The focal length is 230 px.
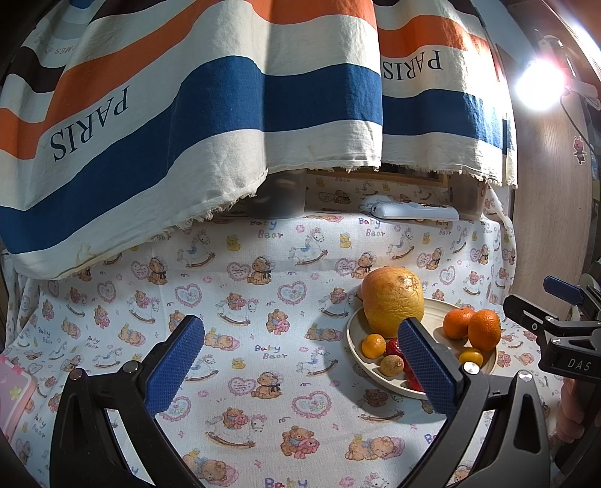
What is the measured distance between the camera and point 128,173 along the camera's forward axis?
0.533ft

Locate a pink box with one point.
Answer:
(15, 390)

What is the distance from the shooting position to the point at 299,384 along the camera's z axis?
20.2 centimetres

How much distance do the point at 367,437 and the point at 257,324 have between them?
0.190 meters

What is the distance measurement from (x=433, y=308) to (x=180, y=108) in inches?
15.32

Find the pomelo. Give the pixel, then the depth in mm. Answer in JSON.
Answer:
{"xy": [393, 300], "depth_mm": 228}

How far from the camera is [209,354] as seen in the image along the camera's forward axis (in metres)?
0.237

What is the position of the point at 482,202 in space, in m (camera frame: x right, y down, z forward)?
(0.341, -0.089, 0.322)

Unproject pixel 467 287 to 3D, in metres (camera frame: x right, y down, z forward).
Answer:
(0.295, 0.064, 0.323)

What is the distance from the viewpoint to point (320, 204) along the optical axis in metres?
0.355

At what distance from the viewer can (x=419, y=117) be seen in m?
0.254

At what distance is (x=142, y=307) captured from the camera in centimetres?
24.8

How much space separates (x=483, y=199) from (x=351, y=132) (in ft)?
1.048

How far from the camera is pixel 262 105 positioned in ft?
0.606

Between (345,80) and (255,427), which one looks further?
(345,80)

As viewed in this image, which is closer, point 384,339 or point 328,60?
point 328,60

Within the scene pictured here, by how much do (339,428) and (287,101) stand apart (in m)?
0.305

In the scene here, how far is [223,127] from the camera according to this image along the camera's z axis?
13.2cm

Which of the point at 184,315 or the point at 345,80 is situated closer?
the point at 345,80
